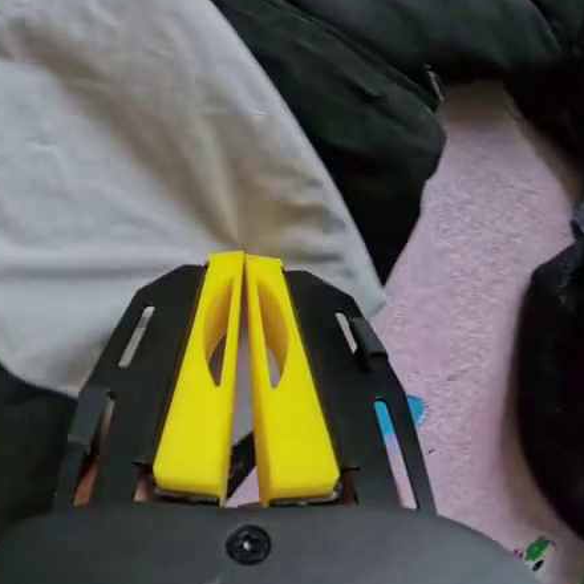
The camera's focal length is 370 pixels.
Q: please estimate depth for the surface at (x=503, y=288)
A: 227 mm
Q: At what distance from the camera does the surface at (x=59, y=118) appear?
A: 136 mm
Q: At what distance from the camera does the surface at (x=501, y=49) appear?
A: 168 mm
Q: Find the depth of the surface at (x=475, y=295).
A: 224 mm
Q: Camera-wise, the surface at (x=522, y=398) or the surface at (x=48, y=1), which is closer?
A: The surface at (x=48, y=1)
Q: Is it more than 300 mm from the camera to the surface at (x=530, y=51)?
A: Nope
